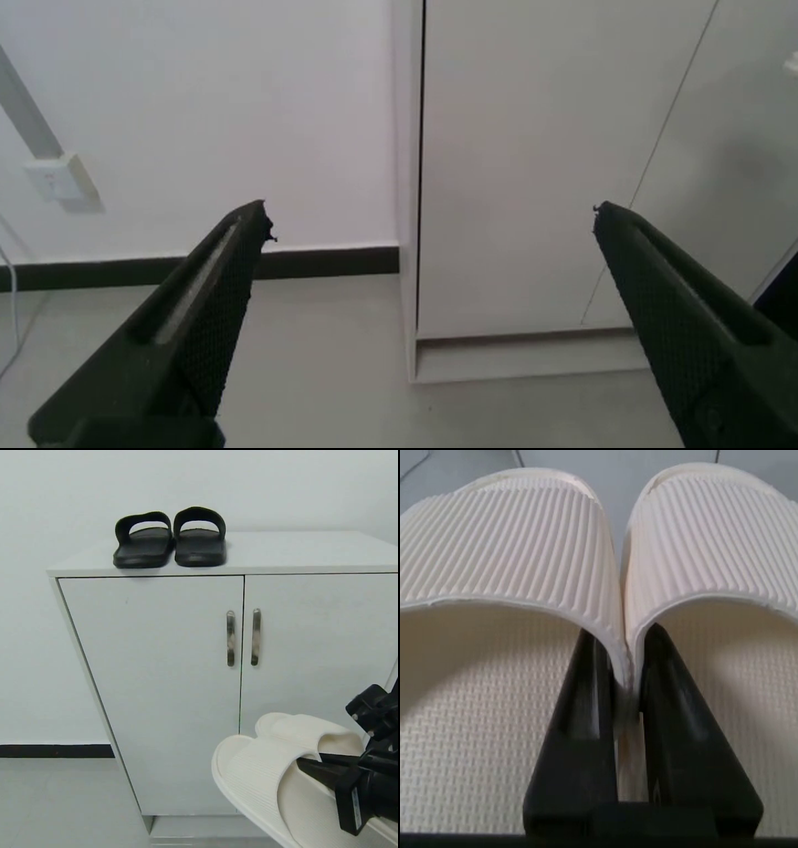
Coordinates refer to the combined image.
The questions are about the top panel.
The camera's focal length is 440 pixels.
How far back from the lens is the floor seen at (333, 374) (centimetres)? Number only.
79.3
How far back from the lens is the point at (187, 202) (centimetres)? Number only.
83.2
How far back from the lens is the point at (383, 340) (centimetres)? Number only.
84.2
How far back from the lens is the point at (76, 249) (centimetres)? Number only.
87.7
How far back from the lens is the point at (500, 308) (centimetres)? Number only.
65.1
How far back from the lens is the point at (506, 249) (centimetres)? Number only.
57.5
